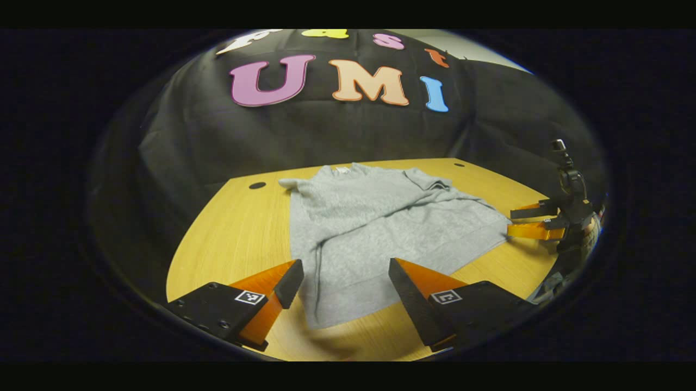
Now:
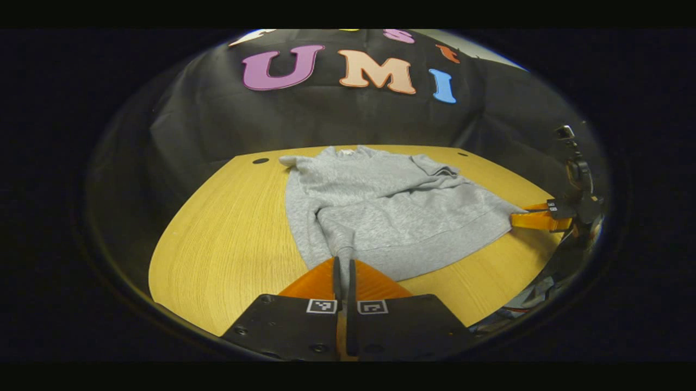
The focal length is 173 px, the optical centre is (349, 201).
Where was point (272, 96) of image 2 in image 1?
[263, 113]
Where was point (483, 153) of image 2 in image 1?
[477, 160]
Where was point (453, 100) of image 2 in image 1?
[446, 108]
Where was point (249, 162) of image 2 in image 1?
[245, 186]
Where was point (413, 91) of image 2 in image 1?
[406, 102]
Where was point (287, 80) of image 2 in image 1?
[278, 95]
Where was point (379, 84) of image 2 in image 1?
[373, 97]
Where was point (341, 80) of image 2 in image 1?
[334, 94]
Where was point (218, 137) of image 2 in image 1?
[210, 158]
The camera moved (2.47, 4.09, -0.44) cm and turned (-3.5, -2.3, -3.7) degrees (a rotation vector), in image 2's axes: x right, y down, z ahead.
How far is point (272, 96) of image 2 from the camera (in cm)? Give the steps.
In image 1: (263, 113)
Lens distortion: too large to triangulate
Estimated depth ≈ 53.7 cm
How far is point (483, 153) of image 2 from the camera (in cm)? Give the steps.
In image 1: (477, 160)
Lens distortion: too large to triangulate
Estimated depth ≈ 73.5 cm
